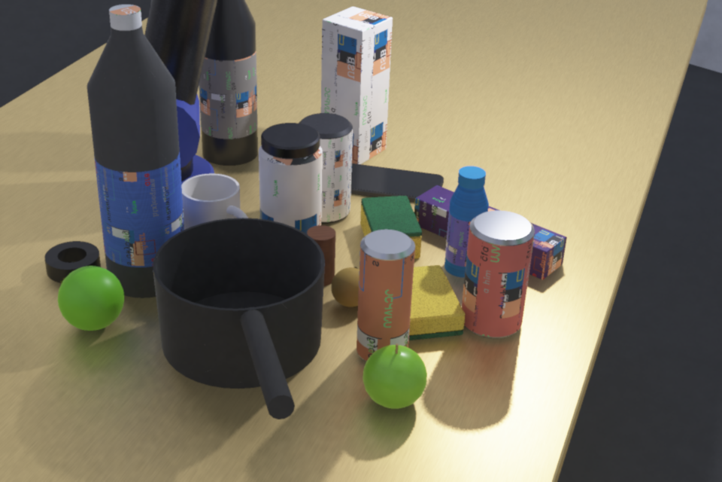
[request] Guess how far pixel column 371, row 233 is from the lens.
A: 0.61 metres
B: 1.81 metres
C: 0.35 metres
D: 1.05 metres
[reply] D
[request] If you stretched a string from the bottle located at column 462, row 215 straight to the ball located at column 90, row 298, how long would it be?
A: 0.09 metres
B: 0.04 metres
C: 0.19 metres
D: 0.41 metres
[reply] D
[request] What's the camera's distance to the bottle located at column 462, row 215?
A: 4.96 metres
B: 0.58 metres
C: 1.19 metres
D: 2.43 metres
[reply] C
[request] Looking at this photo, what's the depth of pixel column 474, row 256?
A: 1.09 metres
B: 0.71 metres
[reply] A
